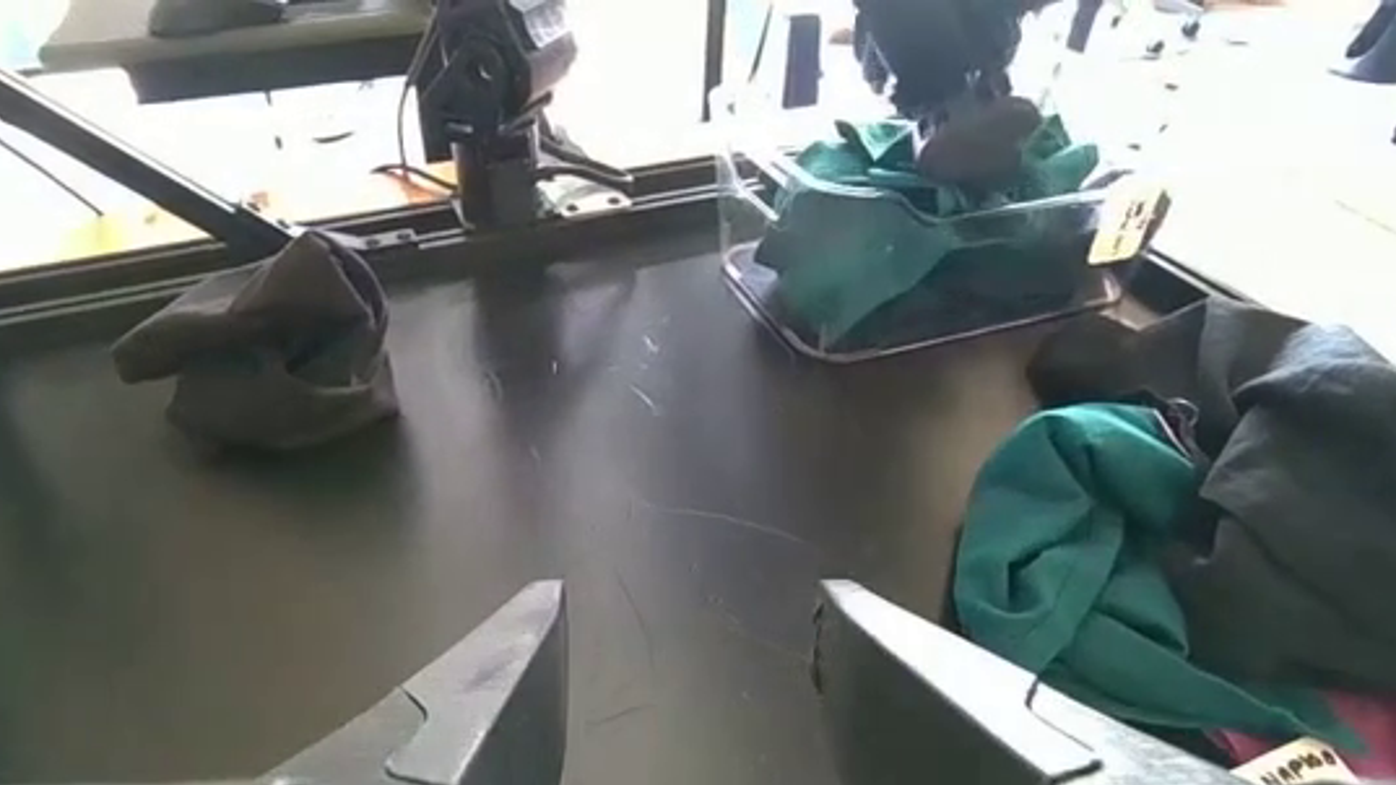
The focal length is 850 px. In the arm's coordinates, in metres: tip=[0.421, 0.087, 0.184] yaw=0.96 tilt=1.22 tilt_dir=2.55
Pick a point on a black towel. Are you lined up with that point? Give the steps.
Black towel: pixel (269, 339)
Where the gripper would land if lowered vertically: below the picture
Gap right in the picture ≈ -0.180 m
Gap up in the picture ≈ 0.262 m
Picture right, in the arm's axes = (cos(yaw), sin(yaw)) = (cos(0.96), sin(0.96)) = (0.574, 0.819)
Picture up, in the arm's axes = (-sin(yaw), cos(yaw)) = (-0.819, 0.574)
Move = gap right · picture right + gap up · picture up = -0.180 · (0.574, 0.819) + 0.262 · (-0.819, 0.574) = (-0.318, 0.003) m
Goal = tip + move = (0.421, 0.087) + (-0.318, 0.003) = (0.103, 0.090) m
Length of the move = √((-0.318)² + 0.003²) = 0.318 m
Lined up (within 0.02 m)? 0.318 ≥ 0.02, so no
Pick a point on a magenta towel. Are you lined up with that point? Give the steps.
Magenta towel: pixel (1394, 718)
Where the gripper would land if lowered vertically: below the picture
Gap right in the picture ≈ 0.243 m
Gap up in the picture ≈ 0.091 m
Picture right, in the arm's axes = (cos(yaw), sin(yaw)) = (cos(0.96), sin(0.96)) = (0.574, 0.819)
Picture up, in the arm's axes = (-sin(yaw), cos(yaw)) = (-0.819, 0.574)
Move = gap right · picture right + gap up · picture up = 0.243 · (0.574, 0.819) + 0.091 · (-0.819, 0.574) = (0.065, 0.251) m
Goal = tip + move = (0.421, 0.087) + (0.065, 0.251) = (0.486, 0.338) m
Length of the move = √(0.065² + 0.251²) = 0.259 m
Lined up (within 0.02 m)? 0.259 ≥ 0.02, so no
